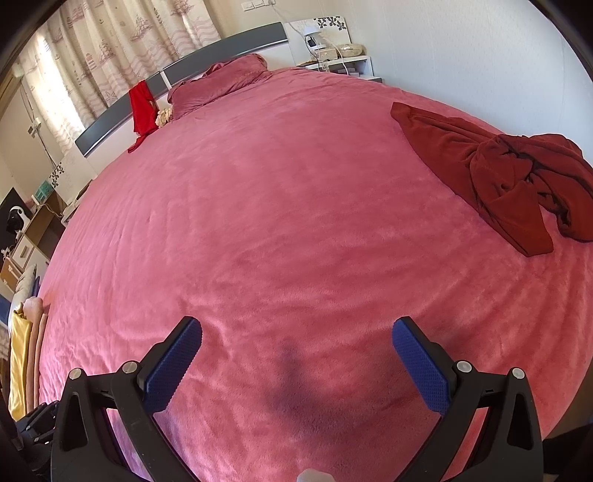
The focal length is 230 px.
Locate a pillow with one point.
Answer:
(222,80)

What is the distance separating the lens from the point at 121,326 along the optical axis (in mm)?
235

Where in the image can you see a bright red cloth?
(143,106)

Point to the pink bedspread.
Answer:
(282, 208)

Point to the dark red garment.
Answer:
(512, 178)

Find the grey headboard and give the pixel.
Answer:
(178,78)

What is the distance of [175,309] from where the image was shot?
0.786ft

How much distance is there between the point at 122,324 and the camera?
0.236 m

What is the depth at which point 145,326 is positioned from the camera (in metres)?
0.229

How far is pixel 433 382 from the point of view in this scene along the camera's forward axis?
6.4cm
